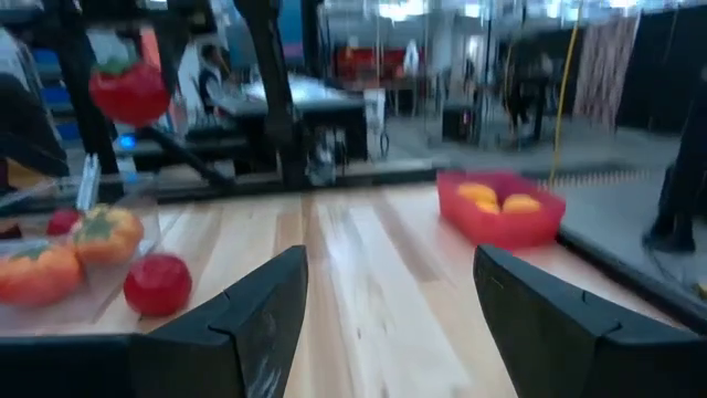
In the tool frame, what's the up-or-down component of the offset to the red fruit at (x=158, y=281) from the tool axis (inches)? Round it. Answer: Down: 6 inches.
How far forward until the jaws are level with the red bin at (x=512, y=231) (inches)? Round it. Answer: 13 inches.
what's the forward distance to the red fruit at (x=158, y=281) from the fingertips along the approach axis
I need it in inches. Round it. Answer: 9 inches.
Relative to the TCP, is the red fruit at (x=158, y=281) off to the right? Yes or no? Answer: No.
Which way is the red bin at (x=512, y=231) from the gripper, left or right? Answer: Right.
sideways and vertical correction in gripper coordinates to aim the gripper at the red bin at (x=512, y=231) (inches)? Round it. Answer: Right: 8 inches and down: 6 inches.
